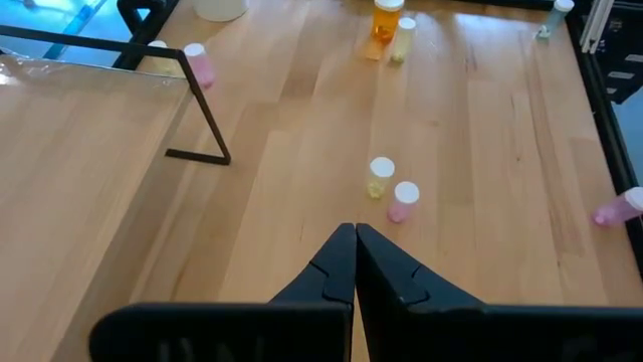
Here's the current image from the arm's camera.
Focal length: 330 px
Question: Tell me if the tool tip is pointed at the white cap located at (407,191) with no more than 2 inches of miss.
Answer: No.

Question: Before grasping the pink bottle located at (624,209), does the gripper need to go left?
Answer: No.

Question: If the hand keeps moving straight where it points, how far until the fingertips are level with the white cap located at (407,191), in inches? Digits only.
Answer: 9.0

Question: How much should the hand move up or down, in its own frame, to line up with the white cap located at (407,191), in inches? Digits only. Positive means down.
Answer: 2.8

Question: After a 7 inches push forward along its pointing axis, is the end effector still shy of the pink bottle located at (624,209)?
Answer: Yes.

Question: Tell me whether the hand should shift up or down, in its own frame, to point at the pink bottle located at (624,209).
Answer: down

